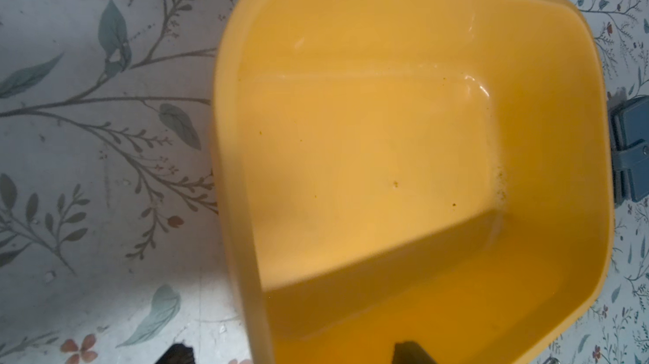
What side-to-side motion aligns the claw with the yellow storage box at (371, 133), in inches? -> right: 1.9 in
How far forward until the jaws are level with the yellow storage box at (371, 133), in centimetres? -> around 10.7 cm
